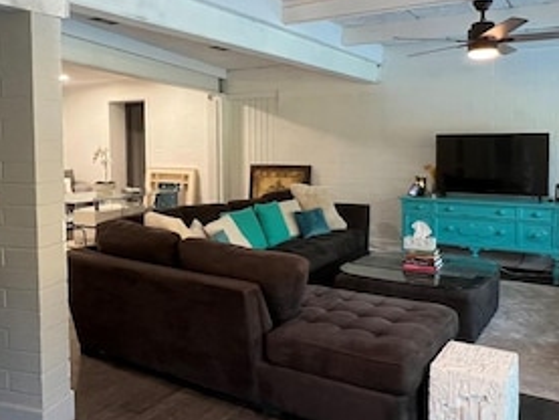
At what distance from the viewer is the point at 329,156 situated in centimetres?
715

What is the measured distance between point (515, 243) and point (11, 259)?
476cm

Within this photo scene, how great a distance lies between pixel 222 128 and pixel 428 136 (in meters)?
2.88

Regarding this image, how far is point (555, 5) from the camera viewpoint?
4.68m

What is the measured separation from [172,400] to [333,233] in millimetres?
3114

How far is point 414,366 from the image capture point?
2603 mm

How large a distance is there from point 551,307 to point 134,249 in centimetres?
352

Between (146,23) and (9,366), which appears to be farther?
(146,23)

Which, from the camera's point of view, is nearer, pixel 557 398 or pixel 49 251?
pixel 49 251

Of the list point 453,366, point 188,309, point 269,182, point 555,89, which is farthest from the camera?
point 269,182

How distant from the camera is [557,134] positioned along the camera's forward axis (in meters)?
5.77

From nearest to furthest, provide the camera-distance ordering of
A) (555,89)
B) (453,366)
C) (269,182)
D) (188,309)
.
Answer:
(453,366) → (188,309) → (555,89) → (269,182)

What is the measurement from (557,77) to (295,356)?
460 centimetres

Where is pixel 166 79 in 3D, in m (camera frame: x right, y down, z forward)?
(-1.37, -1.60, 6.33)

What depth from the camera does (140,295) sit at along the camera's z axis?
3287mm

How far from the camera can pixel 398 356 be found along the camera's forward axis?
8.53 ft

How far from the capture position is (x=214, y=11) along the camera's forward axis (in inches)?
152

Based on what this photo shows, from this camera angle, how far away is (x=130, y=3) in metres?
3.10

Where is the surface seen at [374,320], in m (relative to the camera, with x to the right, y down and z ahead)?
(0.52, 0.59, 3.04)

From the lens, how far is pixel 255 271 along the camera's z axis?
3.00 meters

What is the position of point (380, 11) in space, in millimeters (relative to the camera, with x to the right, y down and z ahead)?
(810, -1616, 4204)

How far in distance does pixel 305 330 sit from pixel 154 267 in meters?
1.01
